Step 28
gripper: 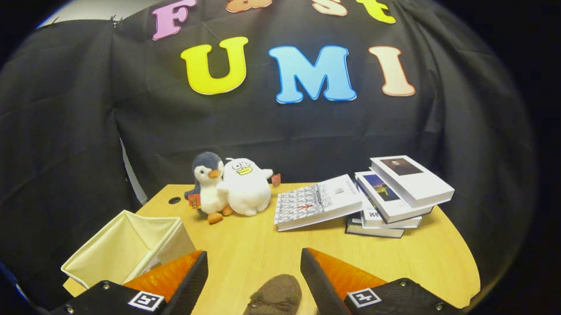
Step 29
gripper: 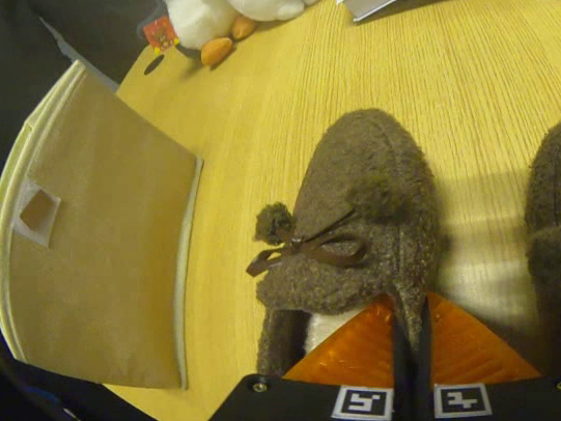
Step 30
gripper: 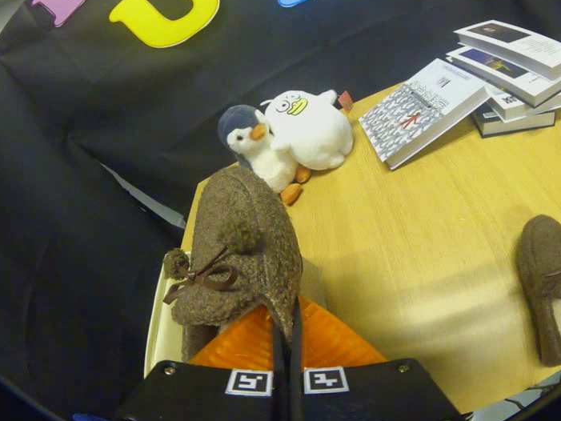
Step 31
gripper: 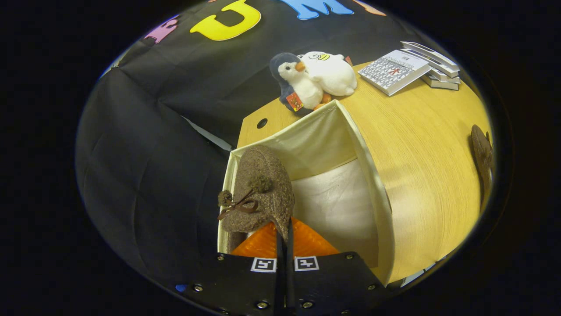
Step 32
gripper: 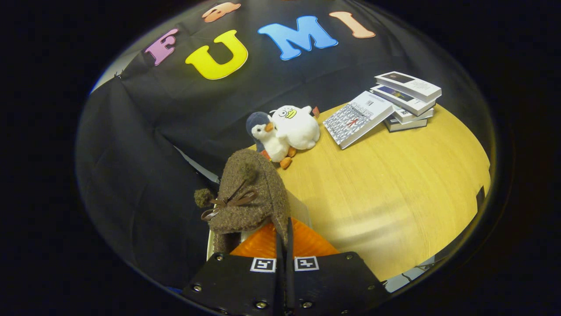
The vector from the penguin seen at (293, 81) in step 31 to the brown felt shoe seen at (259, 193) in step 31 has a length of 13.3 inches.
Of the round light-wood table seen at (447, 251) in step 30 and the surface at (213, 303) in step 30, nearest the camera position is the surface at (213, 303) in step 30.
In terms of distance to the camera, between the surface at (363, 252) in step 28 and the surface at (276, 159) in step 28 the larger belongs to the surface at (276, 159) in step 28.
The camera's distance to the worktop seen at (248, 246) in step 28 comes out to 17.3 inches.
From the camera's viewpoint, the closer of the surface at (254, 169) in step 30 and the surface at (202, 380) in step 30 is the surface at (202, 380) in step 30.
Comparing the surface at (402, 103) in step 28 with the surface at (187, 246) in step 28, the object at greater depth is the surface at (402, 103) in step 28.
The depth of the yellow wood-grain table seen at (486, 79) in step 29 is 7.9 inches.
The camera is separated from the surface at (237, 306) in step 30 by 5.0 inches.
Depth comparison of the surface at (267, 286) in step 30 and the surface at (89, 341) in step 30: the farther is the surface at (89, 341) in step 30.
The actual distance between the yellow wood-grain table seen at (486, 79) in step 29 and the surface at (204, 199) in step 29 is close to 11.2 inches.
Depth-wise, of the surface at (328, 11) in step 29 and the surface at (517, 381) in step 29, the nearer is the surface at (517, 381) in step 29.
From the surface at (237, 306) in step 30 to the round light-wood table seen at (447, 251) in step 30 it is 12.4 inches.
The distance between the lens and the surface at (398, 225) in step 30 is 15.0 inches.
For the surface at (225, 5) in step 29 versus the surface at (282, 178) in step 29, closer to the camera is the surface at (282, 178) in step 29.
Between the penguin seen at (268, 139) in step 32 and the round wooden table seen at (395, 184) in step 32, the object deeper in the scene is the penguin.
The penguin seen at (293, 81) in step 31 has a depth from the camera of 12.6 inches.
